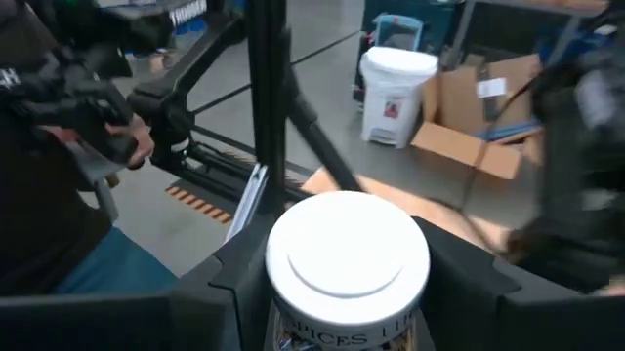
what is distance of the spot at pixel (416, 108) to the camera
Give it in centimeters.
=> Approximately 209.5 cm.
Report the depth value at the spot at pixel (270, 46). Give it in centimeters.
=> Depth: 33.7 cm.
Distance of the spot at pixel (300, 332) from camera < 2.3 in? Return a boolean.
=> False
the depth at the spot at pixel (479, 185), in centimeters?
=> Roughly 195.7 cm.
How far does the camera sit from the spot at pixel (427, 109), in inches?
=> Its depth is about 80.2 in.
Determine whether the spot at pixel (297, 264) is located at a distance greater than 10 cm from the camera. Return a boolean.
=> False
